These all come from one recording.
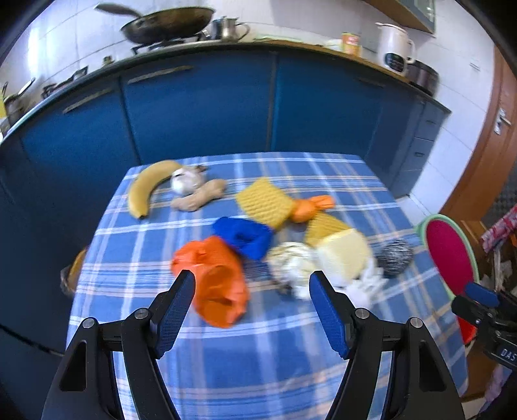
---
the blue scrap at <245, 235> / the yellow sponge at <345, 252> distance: 10.1 cm
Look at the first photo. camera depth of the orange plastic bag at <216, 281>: 17.3 cm
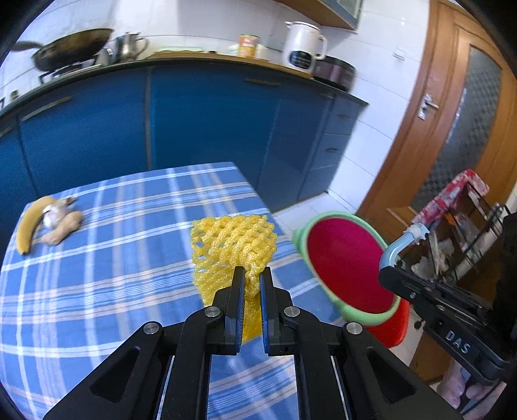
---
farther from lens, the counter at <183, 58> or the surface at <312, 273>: the counter at <183, 58>
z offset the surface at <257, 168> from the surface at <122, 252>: 60.8 cm
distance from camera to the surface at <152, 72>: 34.5 cm
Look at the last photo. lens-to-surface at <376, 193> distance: 117.6 cm
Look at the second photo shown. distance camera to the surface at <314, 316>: 7.5 cm
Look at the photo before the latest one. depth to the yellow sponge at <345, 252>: 17.9 cm
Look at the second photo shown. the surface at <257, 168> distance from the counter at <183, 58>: 55.0 cm
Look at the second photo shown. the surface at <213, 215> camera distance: 31.6 cm
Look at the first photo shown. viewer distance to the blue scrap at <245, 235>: 19.6 cm
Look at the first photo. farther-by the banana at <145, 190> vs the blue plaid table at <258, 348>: 12.5 cm
